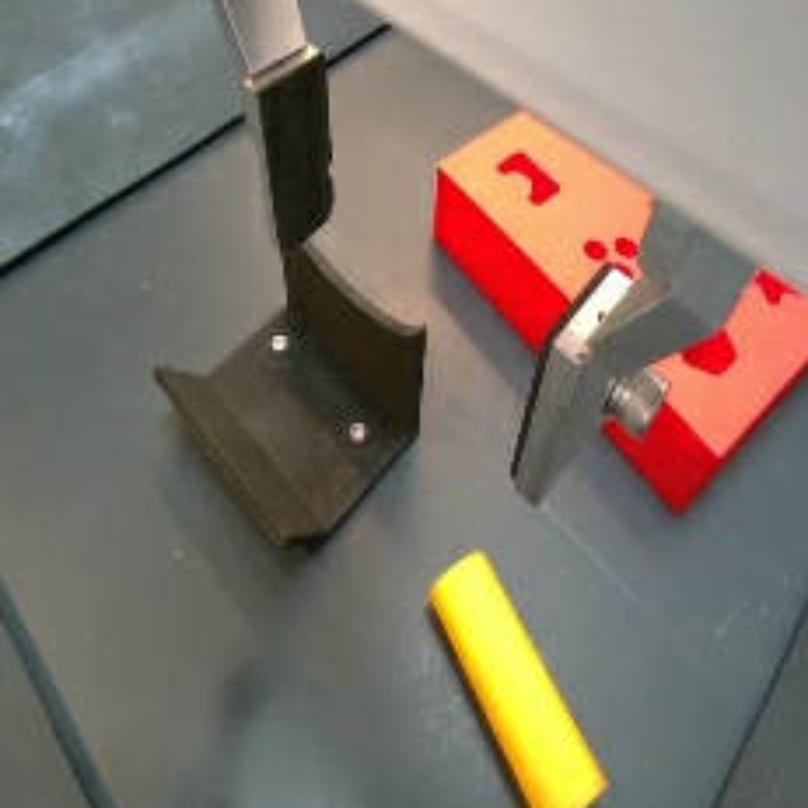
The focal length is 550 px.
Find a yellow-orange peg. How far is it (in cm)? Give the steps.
Location: (547, 757)
Edge pixels: (485, 709), (551, 676)
Apparent span = √((551 - 485)² + (709 - 676)²) = 74 px
Actual span ≈ 3.3 cm
Depth = focal length × actual span / apparent span = 550 × 3.3 / 74 = 24.5 cm
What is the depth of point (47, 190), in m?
0.409
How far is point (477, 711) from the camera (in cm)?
27.3
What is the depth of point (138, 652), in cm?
28.5
